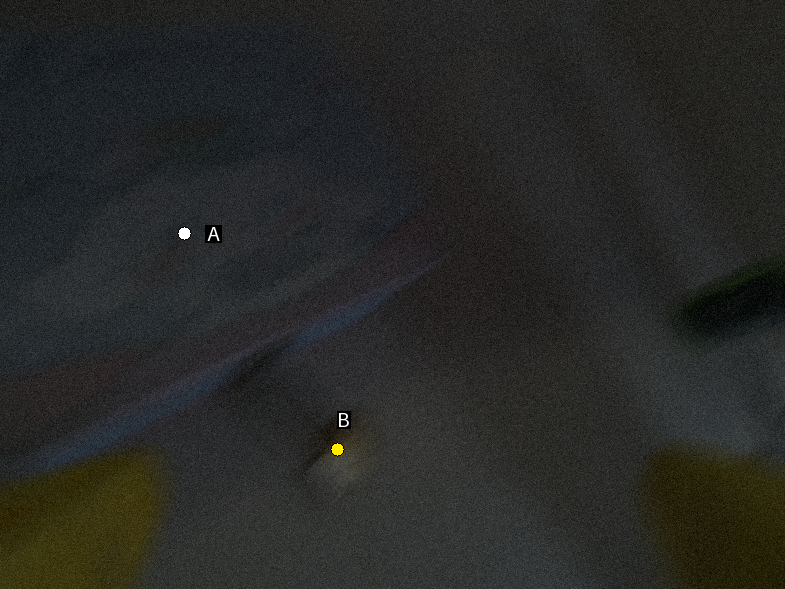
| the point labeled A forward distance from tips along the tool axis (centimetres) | 8.2 |
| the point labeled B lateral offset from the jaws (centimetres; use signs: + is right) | -2.7 |
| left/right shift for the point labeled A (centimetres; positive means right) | -7.2 |
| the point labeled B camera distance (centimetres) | 20.8 |
